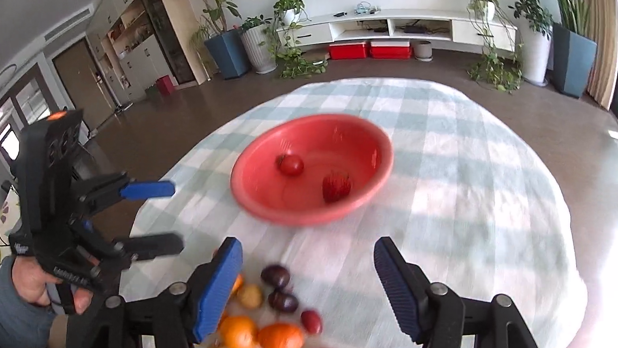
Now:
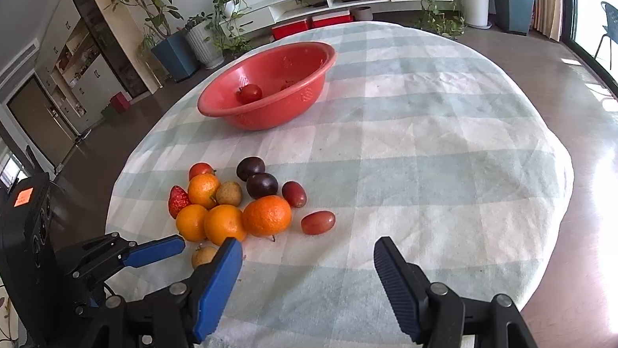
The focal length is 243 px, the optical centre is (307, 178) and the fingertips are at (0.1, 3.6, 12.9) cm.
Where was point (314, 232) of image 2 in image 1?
out of view
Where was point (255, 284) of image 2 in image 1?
out of view
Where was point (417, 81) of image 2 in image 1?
[469, 201]
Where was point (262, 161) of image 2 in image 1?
[288, 269]
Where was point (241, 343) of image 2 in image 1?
out of view
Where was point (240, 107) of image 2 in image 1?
[272, 210]
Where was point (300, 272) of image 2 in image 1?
out of view
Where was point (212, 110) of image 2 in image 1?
[243, 196]
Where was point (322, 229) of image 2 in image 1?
out of view
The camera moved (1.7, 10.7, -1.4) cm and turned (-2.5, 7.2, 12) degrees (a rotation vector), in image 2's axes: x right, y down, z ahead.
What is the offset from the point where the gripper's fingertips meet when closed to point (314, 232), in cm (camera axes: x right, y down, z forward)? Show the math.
Match in image 1: out of view, so can't triangulate
Depth ≈ 18.6 cm
Right of the camera = (x - centre x) * depth / focal length = (314 - 307) * 18.6 / 243 = 0.5 cm
Down from the camera = (y - centre y) * depth / focal length = (232 - 178) * 18.6 / 243 = 4.1 cm
Offset = (right, down, depth) - fingertips = (0.5, 4.1, 18.6) - (0.1, 3.6, 12.9) = (0.4, 0.5, 5.7) cm
Between the fingers? no
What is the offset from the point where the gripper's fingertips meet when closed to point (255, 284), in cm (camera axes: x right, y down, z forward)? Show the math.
Match in image 1: out of view, so can't triangulate
Depth ≈ 17.7 cm
Right of the camera ≈ -4.1 cm
Down from the camera ≈ 8.4 cm
Offset = (right, down, depth) - fingertips = (-4.1, 8.4, 17.7) - (0.1, 3.6, 12.9) = (-4.2, 4.8, 4.8) cm
Between the fingers? no
